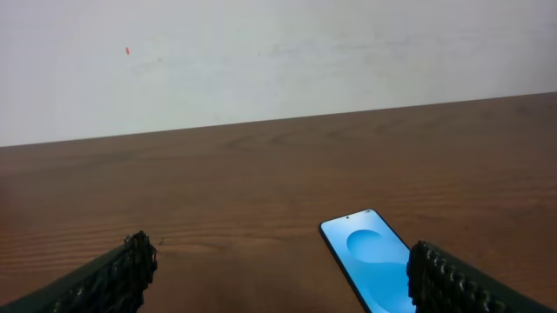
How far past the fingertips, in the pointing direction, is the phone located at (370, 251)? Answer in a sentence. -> The phone located at (370, 251) lies ahead of the gripper tips, along the gripper axis, by 149 millimetres.
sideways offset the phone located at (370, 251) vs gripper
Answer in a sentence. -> To line the gripper up with the phone located at (370, 251), it needs to move 94 millimetres right.
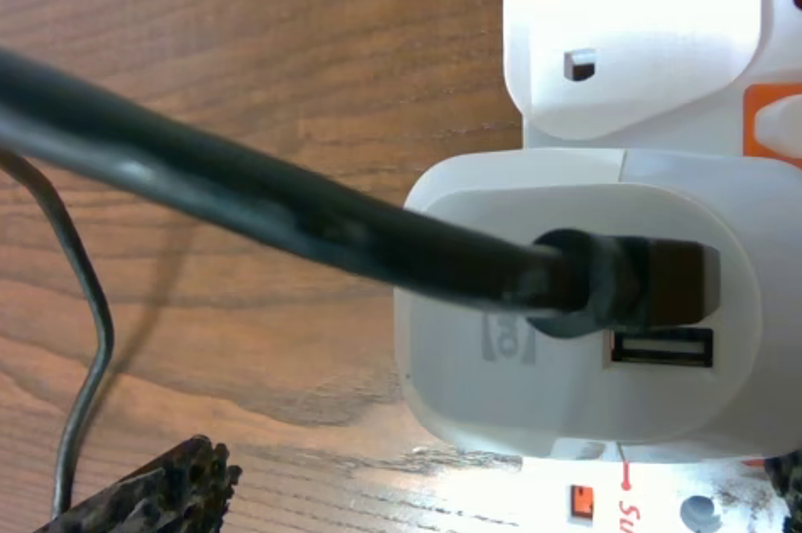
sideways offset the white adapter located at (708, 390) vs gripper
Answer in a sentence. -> To line the gripper up with the white adapter located at (708, 390), it needs to move 31 millimetres right.
